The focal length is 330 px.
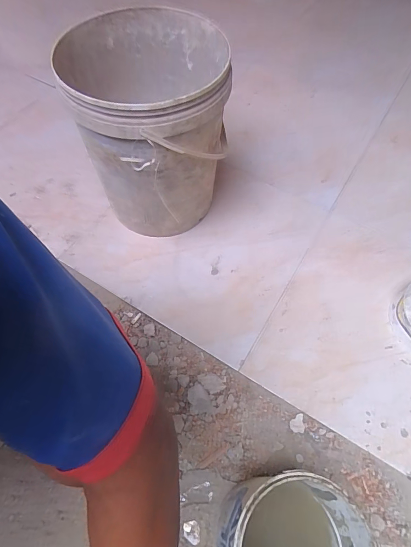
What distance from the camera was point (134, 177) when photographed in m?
0.627

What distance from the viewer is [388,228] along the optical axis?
2.725 ft

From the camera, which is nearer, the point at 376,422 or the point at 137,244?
the point at 376,422

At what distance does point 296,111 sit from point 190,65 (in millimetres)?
448

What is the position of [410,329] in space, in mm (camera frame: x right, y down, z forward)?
(415, 115, 668)

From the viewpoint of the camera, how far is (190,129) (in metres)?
0.549

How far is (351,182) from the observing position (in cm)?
88.6

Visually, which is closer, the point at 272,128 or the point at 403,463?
the point at 403,463

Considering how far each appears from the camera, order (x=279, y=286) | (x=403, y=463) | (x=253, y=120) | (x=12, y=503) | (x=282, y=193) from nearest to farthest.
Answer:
(x=12, y=503)
(x=403, y=463)
(x=279, y=286)
(x=282, y=193)
(x=253, y=120)

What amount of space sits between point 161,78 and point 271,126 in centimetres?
41.3

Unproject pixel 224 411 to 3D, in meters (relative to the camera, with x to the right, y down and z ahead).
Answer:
(0.036, 0.266, 0.630)

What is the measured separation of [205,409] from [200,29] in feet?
2.386

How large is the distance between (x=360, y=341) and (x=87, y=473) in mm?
627

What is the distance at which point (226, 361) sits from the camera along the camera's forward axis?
680 mm

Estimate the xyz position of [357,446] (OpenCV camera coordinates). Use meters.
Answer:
(0.281, 0.319, 0.602)

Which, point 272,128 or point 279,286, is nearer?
point 279,286

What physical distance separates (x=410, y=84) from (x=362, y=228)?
0.602 meters

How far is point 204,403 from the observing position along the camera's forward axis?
2.077ft

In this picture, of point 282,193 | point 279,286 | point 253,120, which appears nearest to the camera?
point 279,286

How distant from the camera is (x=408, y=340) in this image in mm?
687

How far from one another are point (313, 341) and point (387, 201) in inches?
17.66

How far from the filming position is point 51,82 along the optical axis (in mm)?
1386

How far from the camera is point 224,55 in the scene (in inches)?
24.45
